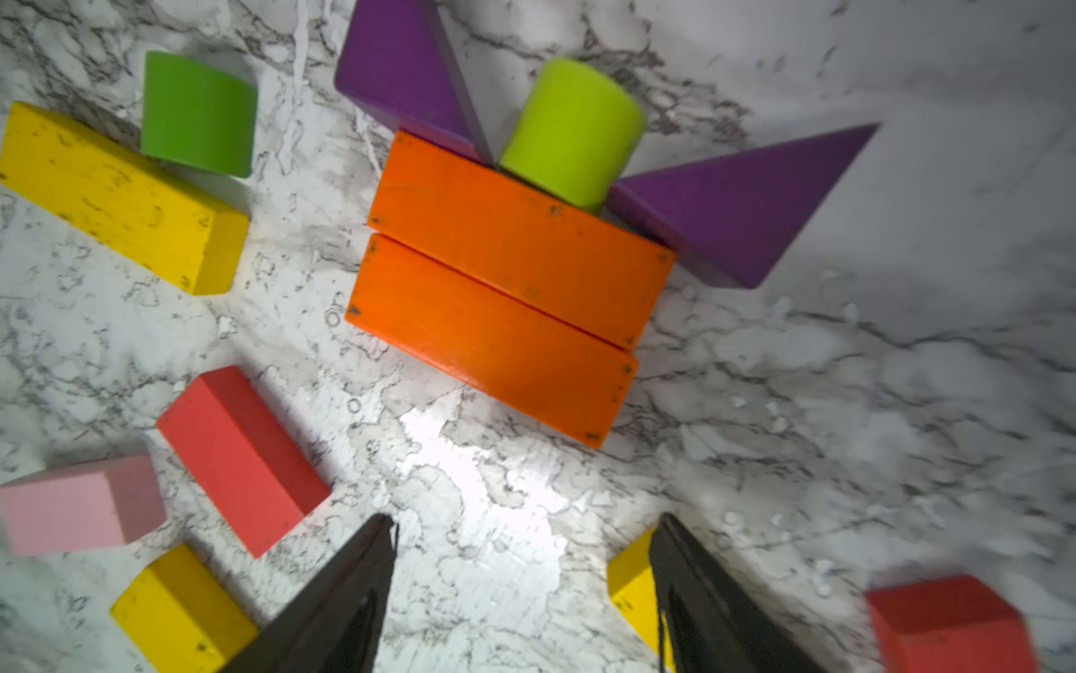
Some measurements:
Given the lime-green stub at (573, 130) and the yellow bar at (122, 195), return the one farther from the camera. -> The yellow bar.
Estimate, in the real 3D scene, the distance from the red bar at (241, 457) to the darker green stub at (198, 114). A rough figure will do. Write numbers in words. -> Eleven centimetres.
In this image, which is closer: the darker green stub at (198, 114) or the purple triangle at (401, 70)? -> The purple triangle.
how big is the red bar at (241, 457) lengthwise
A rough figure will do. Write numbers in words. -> Six centimetres.
